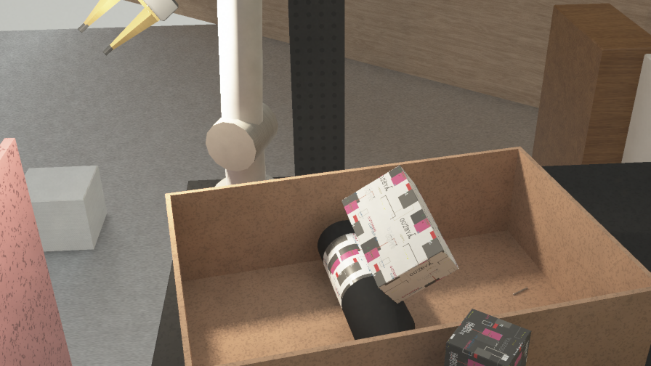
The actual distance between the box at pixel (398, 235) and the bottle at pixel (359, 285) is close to 0.112 m.
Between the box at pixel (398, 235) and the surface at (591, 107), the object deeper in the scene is the surface at (591, 107).
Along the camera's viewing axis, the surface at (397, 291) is 1.020 m out.
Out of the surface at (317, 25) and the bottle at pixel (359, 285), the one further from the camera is the surface at (317, 25).
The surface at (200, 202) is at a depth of 1.168 m.
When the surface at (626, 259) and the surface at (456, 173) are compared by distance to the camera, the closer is the surface at (626, 259).
